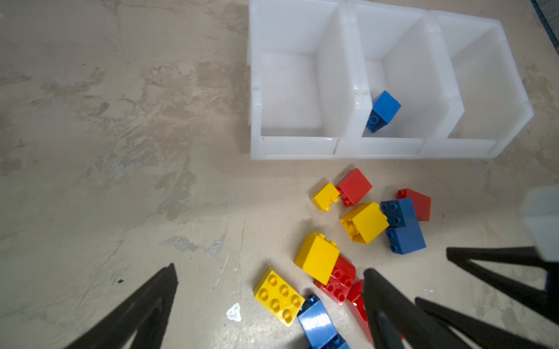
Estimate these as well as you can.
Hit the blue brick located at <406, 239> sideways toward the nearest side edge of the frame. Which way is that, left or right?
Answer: right
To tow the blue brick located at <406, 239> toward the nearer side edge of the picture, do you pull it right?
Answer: yes
